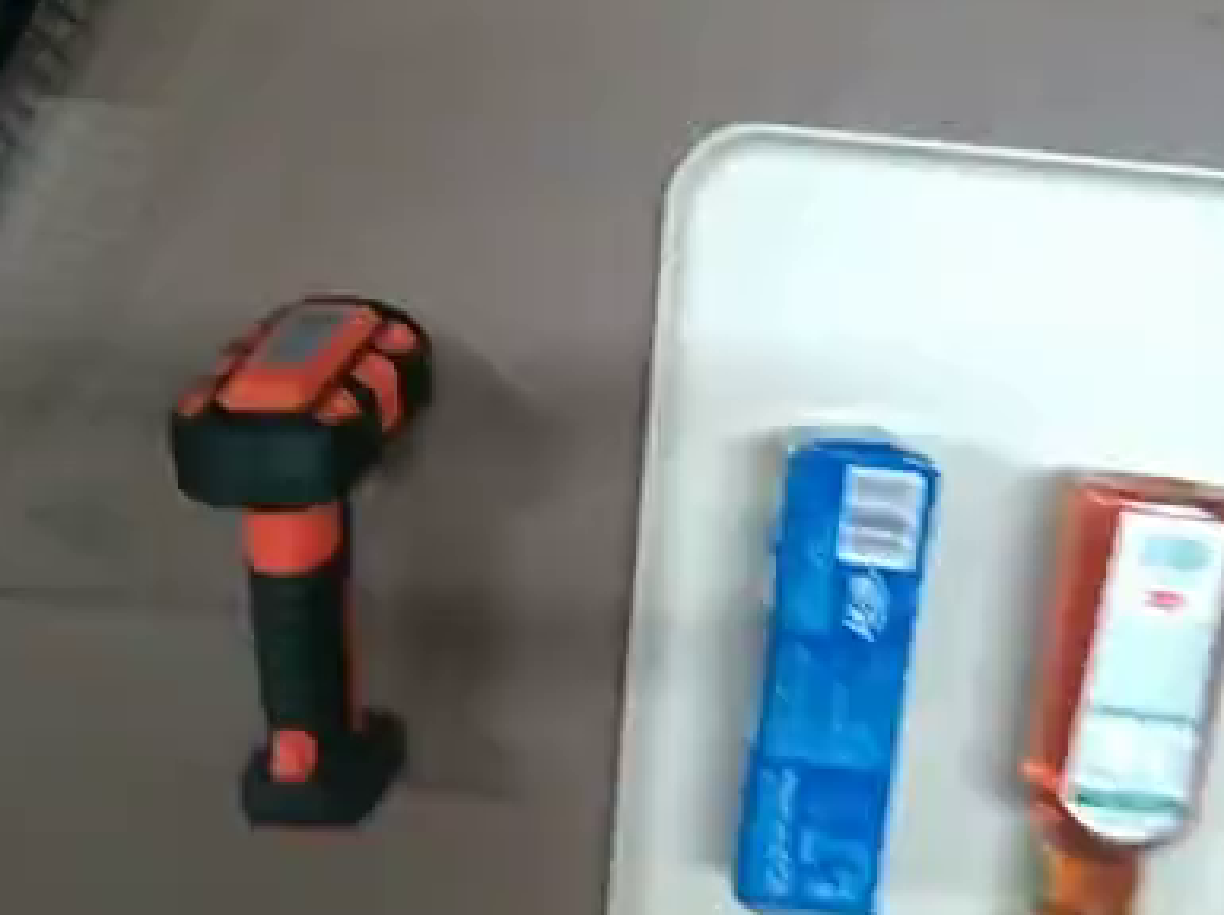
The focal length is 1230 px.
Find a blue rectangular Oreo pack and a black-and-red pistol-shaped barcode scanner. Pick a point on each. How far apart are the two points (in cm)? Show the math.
Blue rectangular Oreo pack: pixel (834, 678), depth ≈ 44.0 cm
Black-and-red pistol-shaped barcode scanner: pixel (309, 548), depth ≈ 42.2 cm
Gap across the image ≈ 18.7 cm
Depth gap = 44.0 - 42.2 = 1.8 cm
Straight-line distance = sqrt(gap across the image^2 + depth gap^2) = sqrt(18.7^2 + 1.8^2) = 18.8 cm
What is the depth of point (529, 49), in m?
0.45
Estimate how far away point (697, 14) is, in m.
0.45
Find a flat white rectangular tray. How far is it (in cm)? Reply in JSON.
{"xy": [993, 246], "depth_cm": 45.7}
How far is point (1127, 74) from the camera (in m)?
0.44
